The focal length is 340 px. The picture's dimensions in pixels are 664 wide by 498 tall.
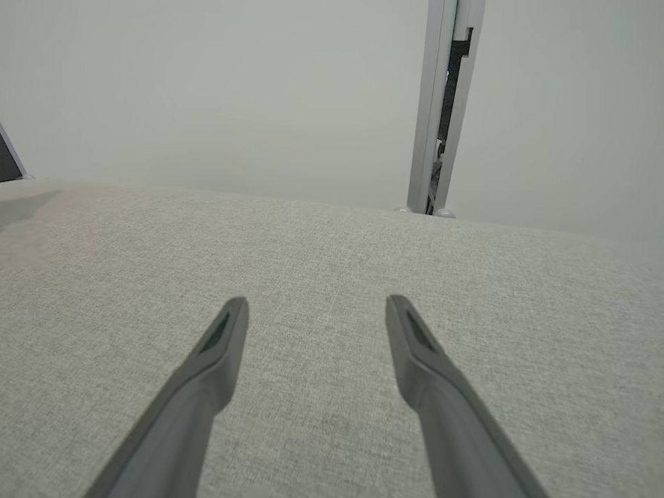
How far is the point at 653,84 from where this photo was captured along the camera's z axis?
1.341ft

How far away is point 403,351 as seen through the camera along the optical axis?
86 millimetres

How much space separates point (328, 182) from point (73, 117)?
0.56 meters

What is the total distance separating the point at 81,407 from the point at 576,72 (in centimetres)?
57.4

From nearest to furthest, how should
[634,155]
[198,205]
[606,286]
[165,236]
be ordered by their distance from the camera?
[606,286] < [165,236] < [198,205] < [634,155]

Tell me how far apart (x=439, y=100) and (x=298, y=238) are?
0.34 meters

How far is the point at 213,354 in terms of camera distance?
0.08m

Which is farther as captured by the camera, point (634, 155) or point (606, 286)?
point (634, 155)

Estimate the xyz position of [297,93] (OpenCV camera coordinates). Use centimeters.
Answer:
(-5.4, -24.0, 52.3)

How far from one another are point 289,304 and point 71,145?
793mm

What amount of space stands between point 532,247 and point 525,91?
284mm

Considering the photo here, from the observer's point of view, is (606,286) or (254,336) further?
(606,286)

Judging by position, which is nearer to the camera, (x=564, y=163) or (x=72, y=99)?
(x=564, y=163)

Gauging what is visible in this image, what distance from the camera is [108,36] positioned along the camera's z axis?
0.55 meters

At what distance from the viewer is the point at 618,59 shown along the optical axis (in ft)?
1.33

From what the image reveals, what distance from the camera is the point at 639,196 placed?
477 millimetres

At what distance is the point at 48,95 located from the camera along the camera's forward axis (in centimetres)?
65.2

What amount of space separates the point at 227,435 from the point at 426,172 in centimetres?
49.3

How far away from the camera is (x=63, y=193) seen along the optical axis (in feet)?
1.27

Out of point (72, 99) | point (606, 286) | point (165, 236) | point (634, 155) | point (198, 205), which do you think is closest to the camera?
point (606, 286)

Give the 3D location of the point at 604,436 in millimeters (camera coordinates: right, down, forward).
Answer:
(112, 77, 143)

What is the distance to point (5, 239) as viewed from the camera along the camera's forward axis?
277mm

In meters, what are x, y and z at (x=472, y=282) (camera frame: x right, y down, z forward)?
(0.091, 0.022, 0.228)
